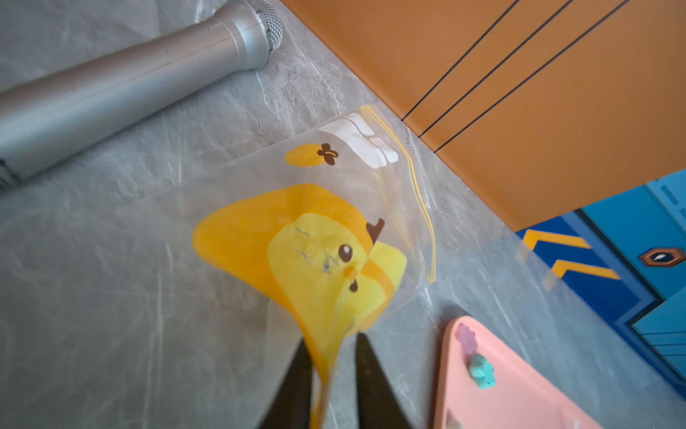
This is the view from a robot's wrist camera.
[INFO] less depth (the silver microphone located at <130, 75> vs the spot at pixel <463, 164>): the silver microphone located at <130, 75>
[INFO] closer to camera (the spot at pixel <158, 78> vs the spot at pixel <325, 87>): the spot at pixel <158, 78>
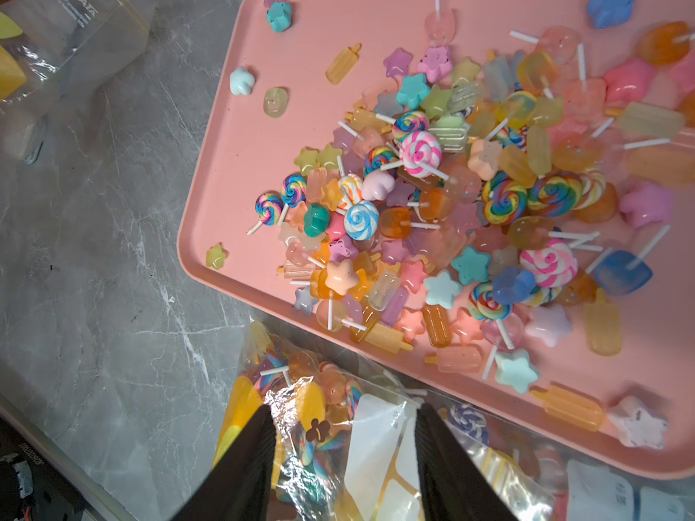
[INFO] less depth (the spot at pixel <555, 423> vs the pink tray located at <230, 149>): the spot at pixel <555, 423>
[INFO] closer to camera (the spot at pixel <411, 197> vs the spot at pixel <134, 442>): the spot at pixel <411, 197>
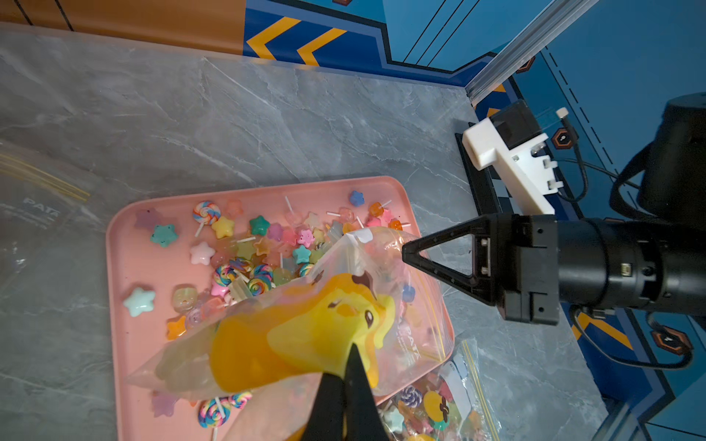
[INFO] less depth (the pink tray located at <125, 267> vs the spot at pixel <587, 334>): the pink tray located at <125, 267>
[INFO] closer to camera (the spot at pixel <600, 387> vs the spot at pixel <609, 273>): the spot at pixel <609, 273>
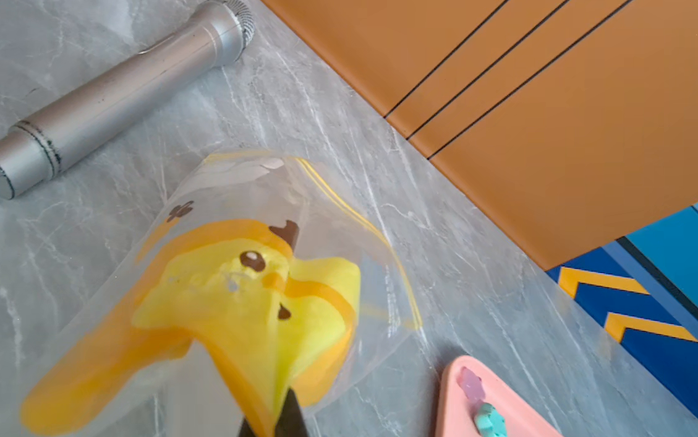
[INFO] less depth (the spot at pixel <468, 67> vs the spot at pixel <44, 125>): the spot at pixel <44, 125>
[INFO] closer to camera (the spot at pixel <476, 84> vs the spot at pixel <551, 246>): the spot at pixel <476, 84>
